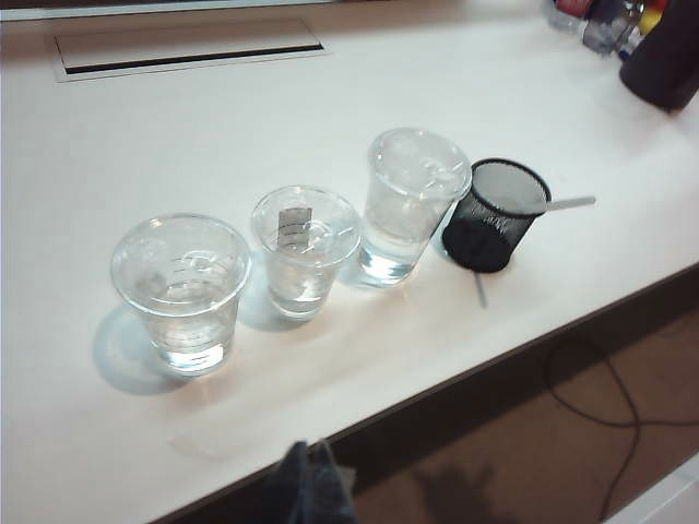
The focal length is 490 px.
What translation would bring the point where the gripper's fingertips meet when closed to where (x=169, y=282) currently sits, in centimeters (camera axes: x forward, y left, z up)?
(25.7, 12.5, 2.5)

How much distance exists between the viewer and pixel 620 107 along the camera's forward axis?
0.884 metres

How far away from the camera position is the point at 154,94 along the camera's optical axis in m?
0.669

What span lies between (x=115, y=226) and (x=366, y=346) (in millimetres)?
292

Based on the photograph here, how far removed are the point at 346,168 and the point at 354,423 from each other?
33.8cm

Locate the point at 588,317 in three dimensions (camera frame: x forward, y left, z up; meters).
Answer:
(0.572, -0.263, -0.062)

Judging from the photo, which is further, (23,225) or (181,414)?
(23,225)

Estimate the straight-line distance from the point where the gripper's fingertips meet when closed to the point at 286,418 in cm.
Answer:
35.4

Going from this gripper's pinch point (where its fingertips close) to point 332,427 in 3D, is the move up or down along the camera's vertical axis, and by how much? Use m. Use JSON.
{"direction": "down", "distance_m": 0.106}

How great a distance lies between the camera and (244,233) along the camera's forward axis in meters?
0.550

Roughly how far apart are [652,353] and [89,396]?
160.6 cm

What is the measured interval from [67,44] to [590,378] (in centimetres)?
145.9

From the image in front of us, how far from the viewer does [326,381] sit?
0.459 metres

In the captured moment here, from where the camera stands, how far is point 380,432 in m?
1.226

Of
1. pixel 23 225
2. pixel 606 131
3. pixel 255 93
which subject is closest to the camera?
pixel 23 225

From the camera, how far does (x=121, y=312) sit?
18.30 inches

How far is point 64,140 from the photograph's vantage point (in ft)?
1.930

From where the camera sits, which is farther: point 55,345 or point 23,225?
point 23,225

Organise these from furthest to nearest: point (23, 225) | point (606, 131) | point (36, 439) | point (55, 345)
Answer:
point (606, 131) → point (23, 225) → point (55, 345) → point (36, 439)

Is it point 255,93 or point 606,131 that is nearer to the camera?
point 255,93

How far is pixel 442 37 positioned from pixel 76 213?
0.708 meters

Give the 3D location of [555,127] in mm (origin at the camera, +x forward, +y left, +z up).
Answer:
(804, -317, 220)

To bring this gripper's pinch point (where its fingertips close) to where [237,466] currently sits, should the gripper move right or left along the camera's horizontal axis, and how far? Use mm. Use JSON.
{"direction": "left", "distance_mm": 88}

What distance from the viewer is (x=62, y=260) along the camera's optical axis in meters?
0.488

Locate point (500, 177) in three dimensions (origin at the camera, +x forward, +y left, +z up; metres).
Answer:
(0.546, -0.156, 0.095)

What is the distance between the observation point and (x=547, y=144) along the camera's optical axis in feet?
2.517

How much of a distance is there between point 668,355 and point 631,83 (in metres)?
0.990
